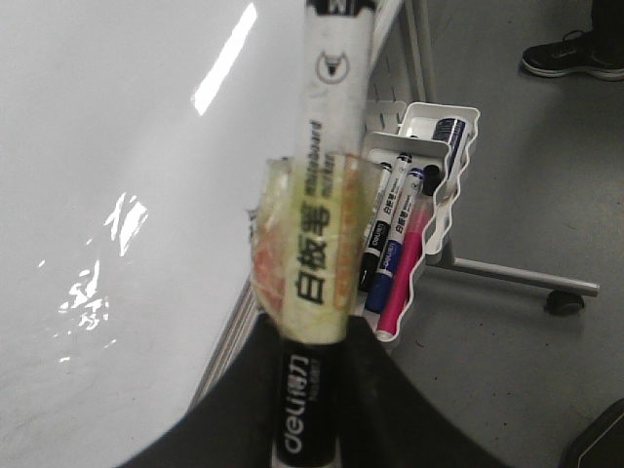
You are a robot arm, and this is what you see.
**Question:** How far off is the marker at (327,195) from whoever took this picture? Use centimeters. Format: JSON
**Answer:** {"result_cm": 9.4}

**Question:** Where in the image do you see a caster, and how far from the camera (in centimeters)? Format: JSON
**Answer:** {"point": [558, 301], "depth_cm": 99.8}

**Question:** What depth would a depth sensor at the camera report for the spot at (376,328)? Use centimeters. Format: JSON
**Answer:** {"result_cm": 38.7}

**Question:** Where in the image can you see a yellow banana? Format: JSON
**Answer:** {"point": null}

